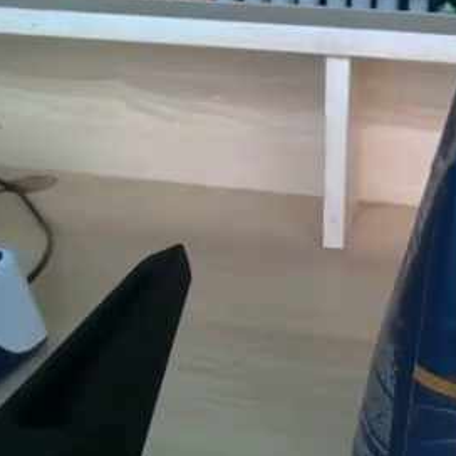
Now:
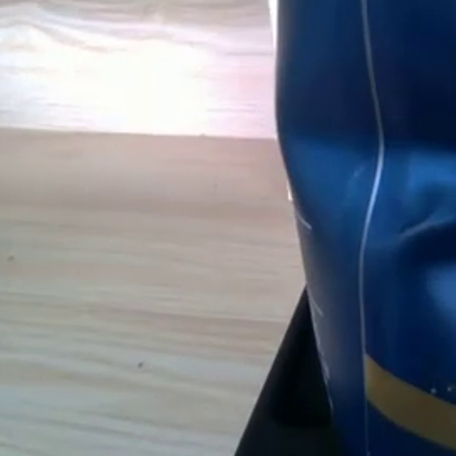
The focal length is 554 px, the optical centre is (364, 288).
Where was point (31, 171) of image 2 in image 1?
[112, 213]
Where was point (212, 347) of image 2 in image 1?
[284, 352]
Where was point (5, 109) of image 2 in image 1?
[80, 158]
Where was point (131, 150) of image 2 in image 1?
[190, 198]
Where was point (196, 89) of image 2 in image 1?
[245, 153]
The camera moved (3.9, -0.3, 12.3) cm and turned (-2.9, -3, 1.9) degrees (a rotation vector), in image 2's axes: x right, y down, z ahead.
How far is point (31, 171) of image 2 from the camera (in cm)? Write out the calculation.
Match in image 1: (112, 213)
Lens distortion: small
With the camera's turn undone = (112, 213) rotated by (2.9, 3, -1.9) degrees = (142, 194)
Disparity in x = 142 - 31 = 111 px
Pixels from centre = 142 - 364 = -222 px
Depth = (focal length * move right - pixels from centre * move ahead) / disparity = (554 * 3.9 - (-222) * 12.3) / 111 = (2160.6 - (-2730.6)) / 111 = 4891.2 / 111 = 44.1 cm
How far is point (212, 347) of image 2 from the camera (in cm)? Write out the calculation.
Match in image 1: (284, 352)
Lens distortion: small
With the camera's turn undone = (284, 352) rotated by (2.9, 3, -1.9) degrees = (315, 326)
Disparity in x = 315 - 212 = 103 px
Pixels from centre = 315 - 364 = -49 px
Depth = (focal length * move right - pixels from centre * move ahead) / disparity = (554 * 3.9 - (-49) * 12.3) / 103 = (2160.6 - (-602.7)) / 103 = 2763.3 / 103 = 26.8 cm
